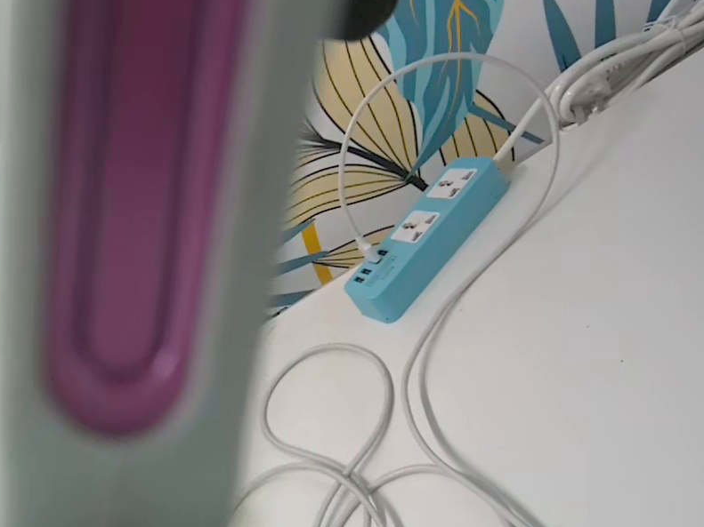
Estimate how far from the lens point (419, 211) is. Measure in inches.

Estimated at 23.4 inches.

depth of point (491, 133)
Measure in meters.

Depth: 0.692 meters.

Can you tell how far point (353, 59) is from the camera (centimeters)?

The depth is 62.9 centimeters.

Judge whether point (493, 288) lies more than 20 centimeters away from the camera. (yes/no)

yes

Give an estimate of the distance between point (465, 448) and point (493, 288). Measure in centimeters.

They're about 13.6 centimeters apart.

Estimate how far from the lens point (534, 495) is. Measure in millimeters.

The depth is 384 millimeters.

